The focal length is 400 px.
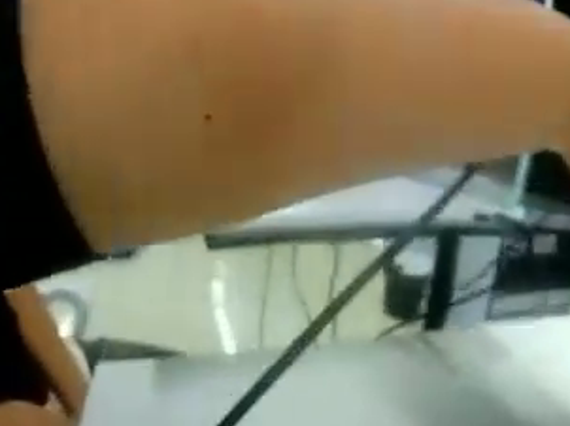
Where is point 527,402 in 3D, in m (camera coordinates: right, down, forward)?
(0.234, 0.164, 0.298)

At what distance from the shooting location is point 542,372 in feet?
1.179

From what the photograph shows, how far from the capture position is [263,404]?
0.318m

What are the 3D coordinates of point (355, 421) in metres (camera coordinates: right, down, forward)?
(0.059, 0.166, 0.288)

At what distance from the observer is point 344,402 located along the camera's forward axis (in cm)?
31.9

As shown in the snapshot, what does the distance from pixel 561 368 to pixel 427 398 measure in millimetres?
200

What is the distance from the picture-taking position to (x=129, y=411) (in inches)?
11.76

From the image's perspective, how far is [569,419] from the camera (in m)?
0.261

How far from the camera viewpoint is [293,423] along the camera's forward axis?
28.6 centimetres

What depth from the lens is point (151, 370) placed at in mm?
383

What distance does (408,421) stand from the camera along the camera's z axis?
285 millimetres

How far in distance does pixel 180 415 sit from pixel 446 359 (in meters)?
0.296

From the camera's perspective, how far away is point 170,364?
39.9 centimetres

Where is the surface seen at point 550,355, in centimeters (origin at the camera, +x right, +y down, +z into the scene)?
(33.7, 15.6, 40.1)
